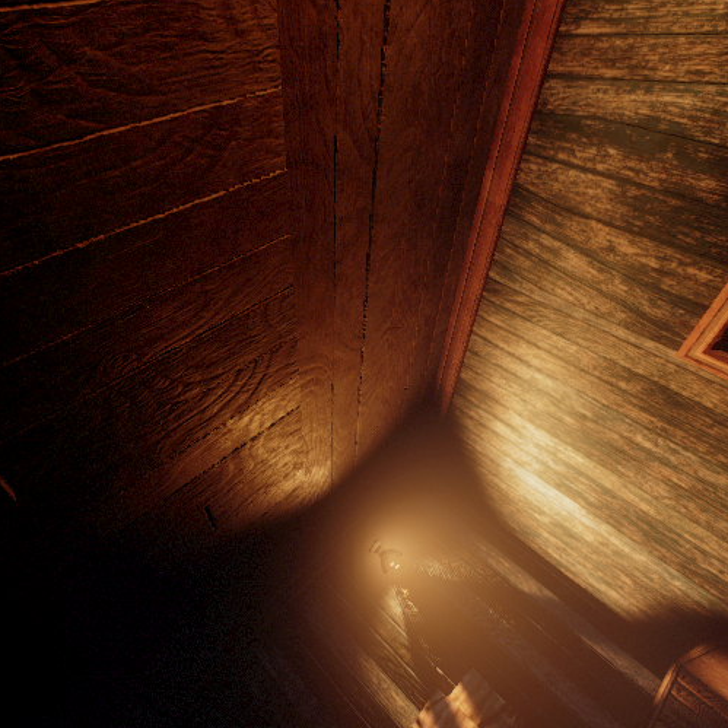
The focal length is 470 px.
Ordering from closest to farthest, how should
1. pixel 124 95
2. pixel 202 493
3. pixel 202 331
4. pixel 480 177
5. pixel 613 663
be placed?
pixel 124 95
pixel 202 331
pixel 202 493
pixel 480 177
pixel 613 663

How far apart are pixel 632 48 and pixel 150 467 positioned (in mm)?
3422

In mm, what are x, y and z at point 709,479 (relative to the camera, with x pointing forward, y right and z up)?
(3578, 2466, -838)

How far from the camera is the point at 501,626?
187 inches

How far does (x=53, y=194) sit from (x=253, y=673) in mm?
4470

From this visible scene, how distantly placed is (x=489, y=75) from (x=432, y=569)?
14.9ft

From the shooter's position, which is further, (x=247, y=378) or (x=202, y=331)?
(x=247, y=378)

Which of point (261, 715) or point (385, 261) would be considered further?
point (261, 715)

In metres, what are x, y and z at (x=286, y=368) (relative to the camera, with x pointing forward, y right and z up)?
(2.88, -0.49, -0.03)

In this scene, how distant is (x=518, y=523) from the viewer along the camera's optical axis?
17.5ft

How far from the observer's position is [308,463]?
377 centimetres

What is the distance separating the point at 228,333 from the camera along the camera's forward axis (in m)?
2.35

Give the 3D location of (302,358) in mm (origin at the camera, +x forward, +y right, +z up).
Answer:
(2955, -400, 33)

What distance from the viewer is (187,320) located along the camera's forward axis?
82.8 inches

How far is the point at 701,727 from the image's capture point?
14.0 ft

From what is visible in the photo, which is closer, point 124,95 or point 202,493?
point 124,95

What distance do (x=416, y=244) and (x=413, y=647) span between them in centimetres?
380

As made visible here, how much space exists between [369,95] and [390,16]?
0.31 metres

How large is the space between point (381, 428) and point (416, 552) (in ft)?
5.54

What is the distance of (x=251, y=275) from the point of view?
2.27 metres

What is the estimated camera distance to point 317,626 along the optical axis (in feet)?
15.1

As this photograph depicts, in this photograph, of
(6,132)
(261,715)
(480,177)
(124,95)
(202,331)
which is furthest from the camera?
(261,715)

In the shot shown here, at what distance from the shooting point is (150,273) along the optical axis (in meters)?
1.84
